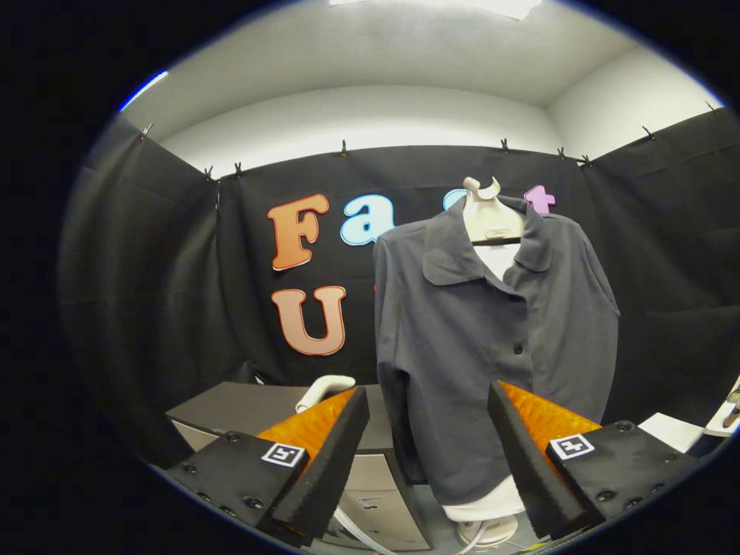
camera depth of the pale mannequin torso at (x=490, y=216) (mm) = 384
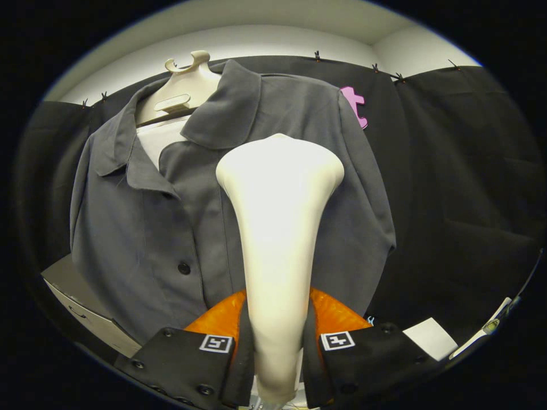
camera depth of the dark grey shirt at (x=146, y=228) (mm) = 156
